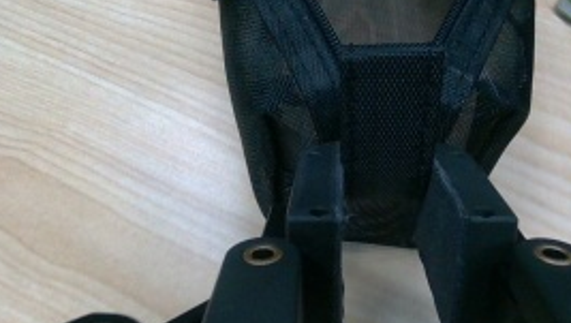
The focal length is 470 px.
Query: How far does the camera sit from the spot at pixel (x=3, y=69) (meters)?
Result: Approximately 0.20 m.
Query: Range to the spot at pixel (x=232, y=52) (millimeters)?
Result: Approximately 104 mm.
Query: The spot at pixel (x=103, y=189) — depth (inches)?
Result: Approximately 6 in.
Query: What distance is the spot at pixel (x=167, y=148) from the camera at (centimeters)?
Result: Approximately 17 cm.
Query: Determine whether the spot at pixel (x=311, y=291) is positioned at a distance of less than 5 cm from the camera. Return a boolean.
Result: False
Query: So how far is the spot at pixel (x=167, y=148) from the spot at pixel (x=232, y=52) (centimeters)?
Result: Approximately 8 cm.
